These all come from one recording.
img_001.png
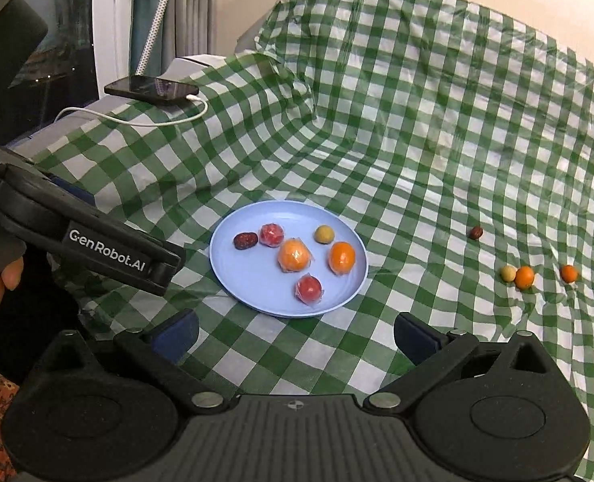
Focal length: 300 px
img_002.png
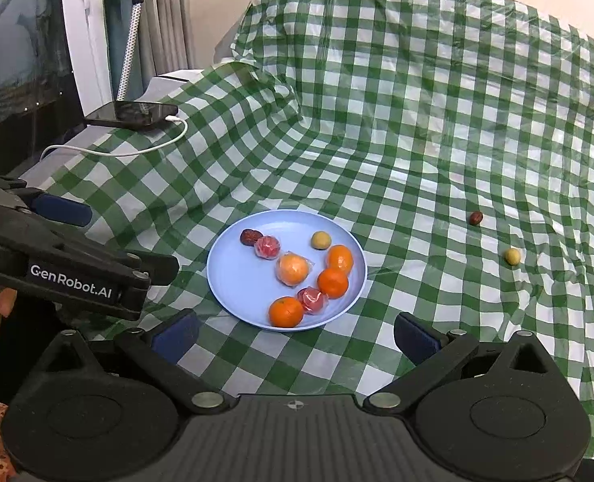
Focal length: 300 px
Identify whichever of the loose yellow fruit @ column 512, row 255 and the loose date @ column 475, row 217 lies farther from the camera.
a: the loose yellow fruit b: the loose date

b

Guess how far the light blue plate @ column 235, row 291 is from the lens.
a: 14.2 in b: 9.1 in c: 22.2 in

a

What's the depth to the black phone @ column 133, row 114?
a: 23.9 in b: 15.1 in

b

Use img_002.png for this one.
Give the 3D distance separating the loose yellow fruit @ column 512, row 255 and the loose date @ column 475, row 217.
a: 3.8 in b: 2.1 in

a

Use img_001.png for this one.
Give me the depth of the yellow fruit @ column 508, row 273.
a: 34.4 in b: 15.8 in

b

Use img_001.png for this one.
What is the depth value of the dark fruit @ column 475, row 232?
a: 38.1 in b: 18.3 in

b

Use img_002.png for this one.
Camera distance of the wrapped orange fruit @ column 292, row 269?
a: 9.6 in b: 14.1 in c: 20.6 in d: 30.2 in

b

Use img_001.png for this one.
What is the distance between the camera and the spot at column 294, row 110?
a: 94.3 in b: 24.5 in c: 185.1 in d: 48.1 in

b

